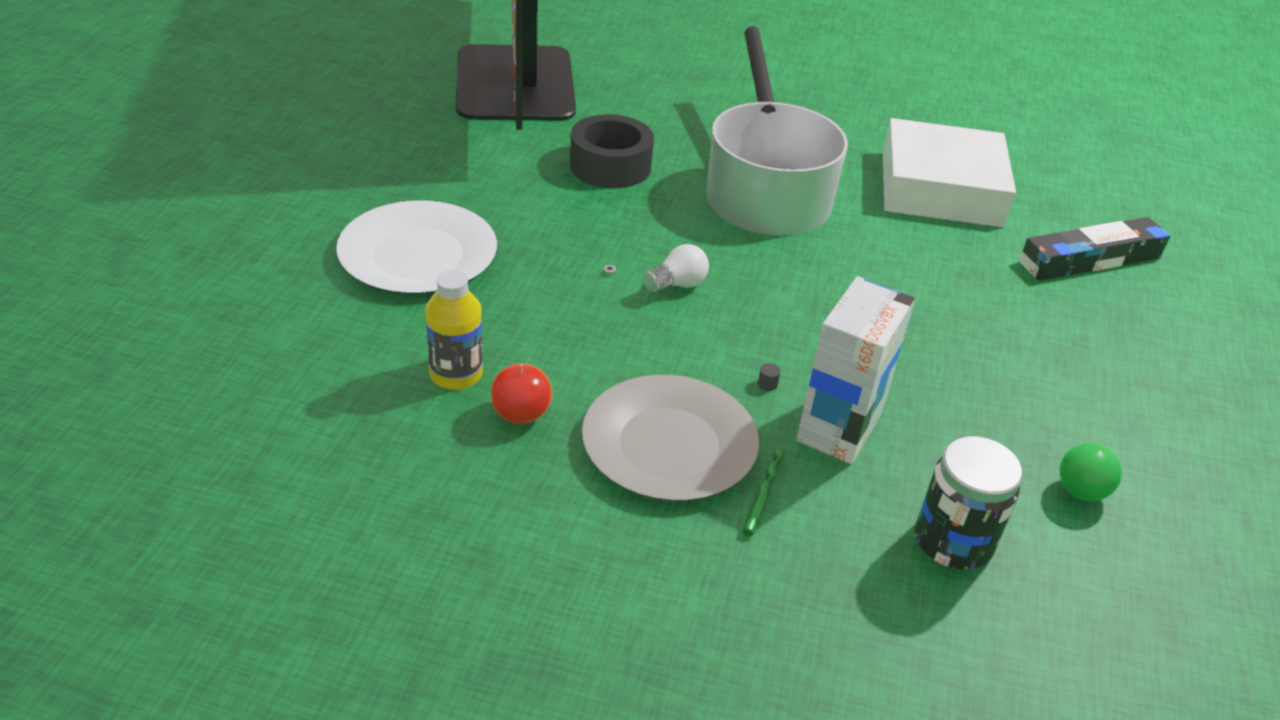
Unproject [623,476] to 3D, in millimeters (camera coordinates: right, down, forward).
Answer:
(-16, 111, 1088)

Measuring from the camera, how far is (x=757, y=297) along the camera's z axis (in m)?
1.34

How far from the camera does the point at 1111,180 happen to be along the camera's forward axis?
1603 millimetres

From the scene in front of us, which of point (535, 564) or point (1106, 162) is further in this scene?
point (1106, 162)

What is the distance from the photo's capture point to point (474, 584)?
996mm

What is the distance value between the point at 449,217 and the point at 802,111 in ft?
1.58

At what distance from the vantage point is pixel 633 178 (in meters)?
1.50

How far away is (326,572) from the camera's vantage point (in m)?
0.99

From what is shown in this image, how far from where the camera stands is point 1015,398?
1.24m

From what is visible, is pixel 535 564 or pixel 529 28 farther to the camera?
pixel 529 28

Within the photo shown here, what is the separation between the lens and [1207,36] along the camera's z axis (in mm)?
2005

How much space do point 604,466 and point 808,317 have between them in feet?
1.16

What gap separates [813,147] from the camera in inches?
59.68

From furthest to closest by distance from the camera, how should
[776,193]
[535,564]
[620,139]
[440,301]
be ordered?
[620,139] → [776,193] → [440,301] → [535,564]

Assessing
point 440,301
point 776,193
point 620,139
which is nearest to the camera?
point 440,301

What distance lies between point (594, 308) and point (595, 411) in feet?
0.61

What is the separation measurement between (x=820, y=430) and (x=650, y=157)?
20.66 inches

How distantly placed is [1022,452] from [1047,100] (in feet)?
2.68

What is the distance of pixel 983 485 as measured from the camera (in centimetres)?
98.4

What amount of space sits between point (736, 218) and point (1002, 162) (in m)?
0.37

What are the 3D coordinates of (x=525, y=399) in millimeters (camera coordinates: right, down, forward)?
(-111, 38, 1115)

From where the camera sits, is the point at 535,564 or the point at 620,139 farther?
the point at 620,139

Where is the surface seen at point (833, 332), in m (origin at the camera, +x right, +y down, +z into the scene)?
(0.179, -0.025, 1.060)
